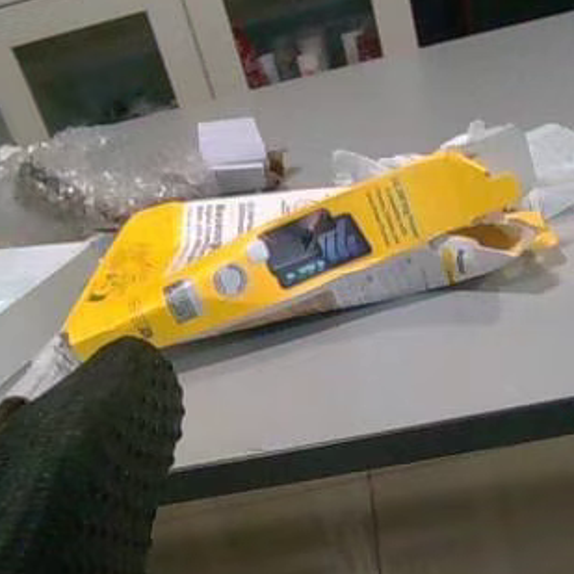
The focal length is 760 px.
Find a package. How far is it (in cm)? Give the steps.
Pixel: (192, 270)
Edges: (81, 293), (516, 201)
Size in the image = √((516 − 81)² + (293 − 201)²) = 445 px
Physical size ≈ 20.6 cm
Distance from the camera = focal length × physical size / size in the image = 760 × 20.6 / 445 = 35.2 cm
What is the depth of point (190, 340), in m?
0.324
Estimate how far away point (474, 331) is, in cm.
30.9
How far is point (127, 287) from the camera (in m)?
0.360
